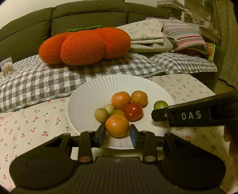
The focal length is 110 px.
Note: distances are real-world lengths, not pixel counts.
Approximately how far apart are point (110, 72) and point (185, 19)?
1.554m

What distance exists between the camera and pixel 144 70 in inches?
13.74

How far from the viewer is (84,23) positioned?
618 millimetres

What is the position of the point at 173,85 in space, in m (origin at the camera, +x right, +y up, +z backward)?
(0.182, 0.047, -0.331)

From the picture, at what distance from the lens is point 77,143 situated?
94 millimetres

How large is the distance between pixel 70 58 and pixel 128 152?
0.258 meters

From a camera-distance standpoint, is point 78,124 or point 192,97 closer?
point 78,124

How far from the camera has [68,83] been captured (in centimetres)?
27.6

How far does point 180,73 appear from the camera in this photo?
0.382 metres

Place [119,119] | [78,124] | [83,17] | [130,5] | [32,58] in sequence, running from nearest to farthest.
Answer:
[119,119]
[78,124]
[32,58]
[83,17]
[130,5]

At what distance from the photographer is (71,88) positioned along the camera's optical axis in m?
0.276

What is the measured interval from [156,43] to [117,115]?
486 millimetres

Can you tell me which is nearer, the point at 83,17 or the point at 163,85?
the point at 163,85

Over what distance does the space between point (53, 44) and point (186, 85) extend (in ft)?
1.473

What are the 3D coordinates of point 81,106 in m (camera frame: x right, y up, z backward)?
(-0.071, -0.012, -0.213)

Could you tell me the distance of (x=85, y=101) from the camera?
0.745 ft

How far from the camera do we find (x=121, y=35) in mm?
316
